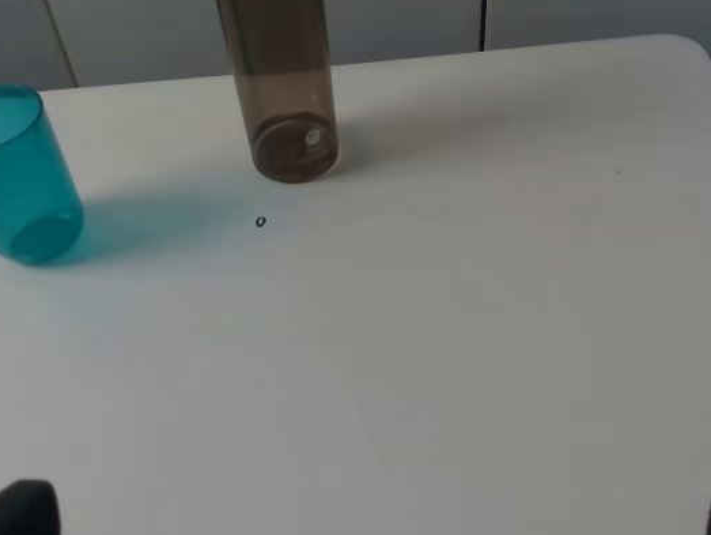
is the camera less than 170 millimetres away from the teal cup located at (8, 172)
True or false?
False.
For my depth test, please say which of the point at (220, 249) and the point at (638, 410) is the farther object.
The point at (220, 249) is further away.
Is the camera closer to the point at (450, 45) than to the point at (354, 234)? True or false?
False.
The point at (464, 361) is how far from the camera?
Maybe 382 millimetres.
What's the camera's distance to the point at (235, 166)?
Approximately 494 millimetres.
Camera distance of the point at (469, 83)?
Around 541 millimetres.
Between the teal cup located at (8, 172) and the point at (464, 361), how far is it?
The distance is about 235 millimetres.
